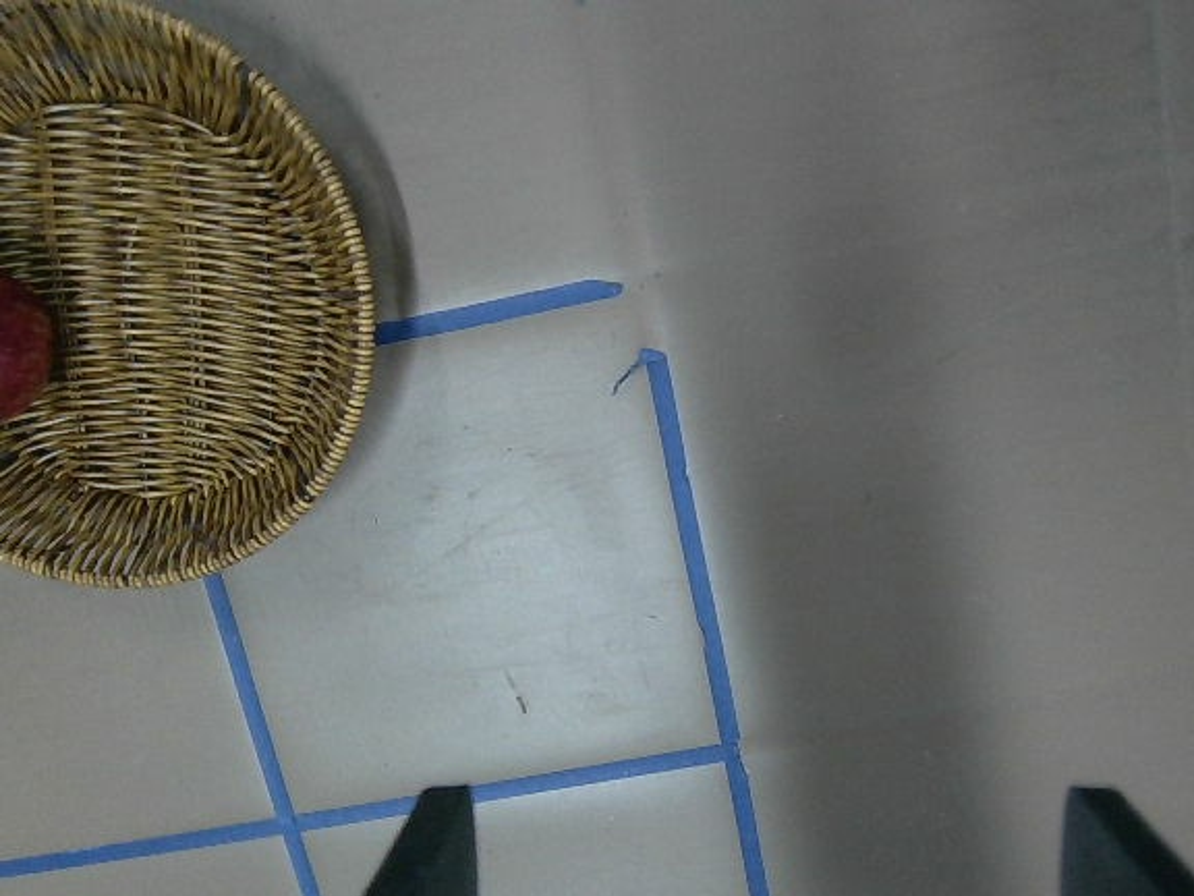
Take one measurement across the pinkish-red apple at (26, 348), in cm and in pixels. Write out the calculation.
Actual size ≈ 5.4 cm
Edge pixels: (26, 287), (26, 409)
Size in the image = 409 - 287 = 122 px
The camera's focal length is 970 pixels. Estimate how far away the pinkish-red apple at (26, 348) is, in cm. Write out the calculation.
Distance from the camera = focal length × actual size / size in the image = 970 × 5.4 / 122 = 42.9 cm
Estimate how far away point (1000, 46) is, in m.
0.41
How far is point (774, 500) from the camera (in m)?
0.47
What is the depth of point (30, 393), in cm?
42.9
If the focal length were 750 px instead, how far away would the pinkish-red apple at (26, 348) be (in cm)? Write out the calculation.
Distance from the camera = focal length × actual size / size in the image = 750 × 5.4 / 122 = 33.2 cm
